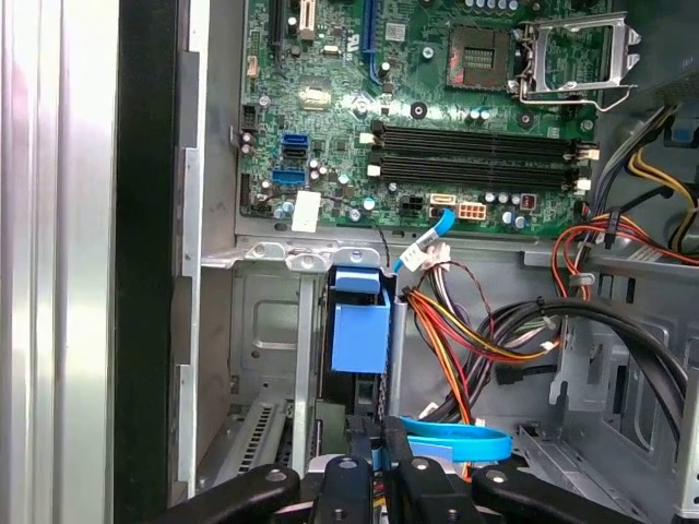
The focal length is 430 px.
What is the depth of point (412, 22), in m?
0.294
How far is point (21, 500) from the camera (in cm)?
33.4
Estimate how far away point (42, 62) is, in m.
0.306
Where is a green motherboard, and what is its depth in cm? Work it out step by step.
Pixel: (379, 106)
Opposite edges: (242, 103), (595, 119)
Size in the image = sqrt((595 - 242)^2 + (119 - 103)^2) = 353 px
Actual size: about 24.4 cm
Depth = focal length * actual size / size in the image = 430 * 24.4 / 353 = 29.7 cm
